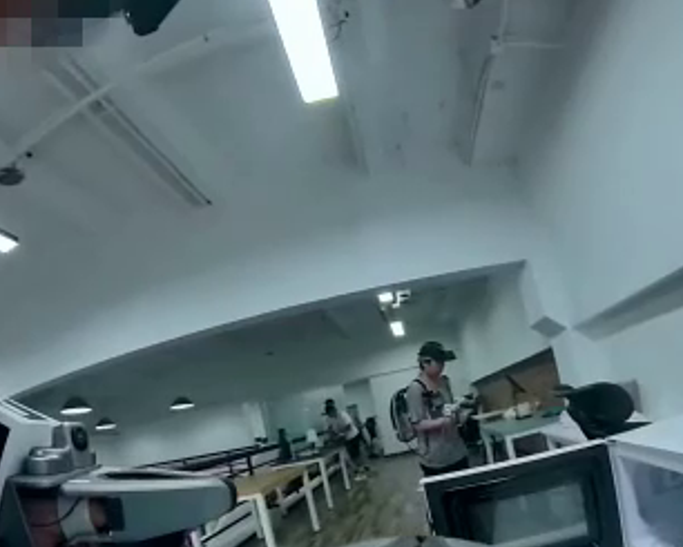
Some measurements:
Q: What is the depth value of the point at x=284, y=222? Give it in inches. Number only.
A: 127.6
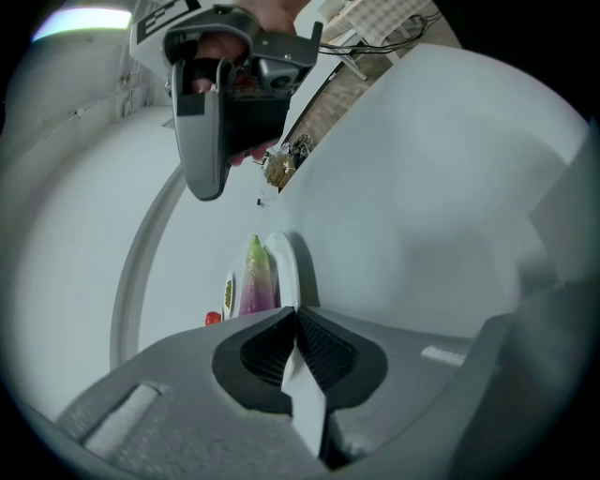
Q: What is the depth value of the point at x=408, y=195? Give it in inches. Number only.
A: 2.8
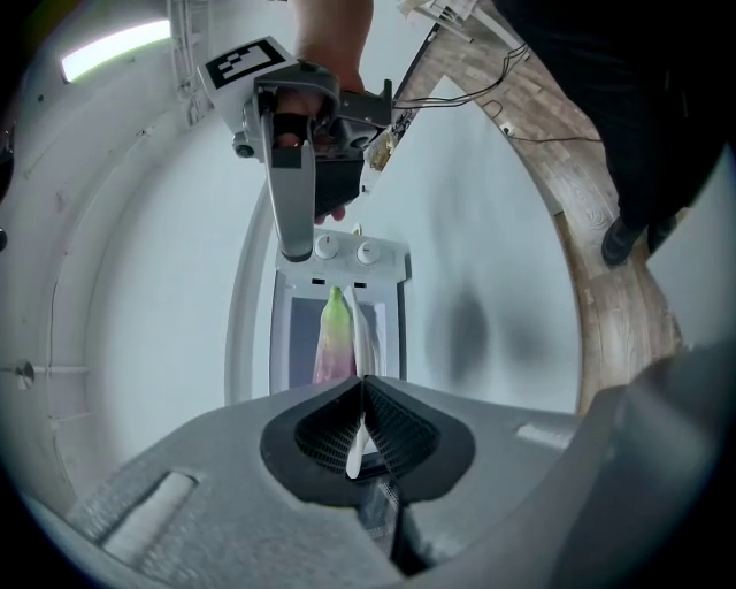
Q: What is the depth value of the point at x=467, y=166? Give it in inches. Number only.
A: 8.3
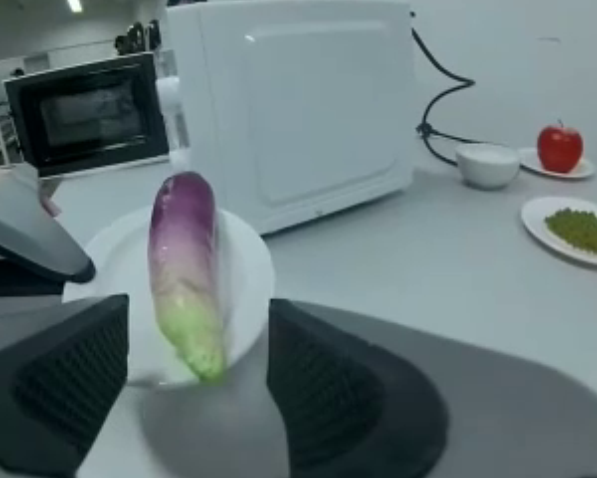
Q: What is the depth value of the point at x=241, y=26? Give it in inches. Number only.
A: 8.7
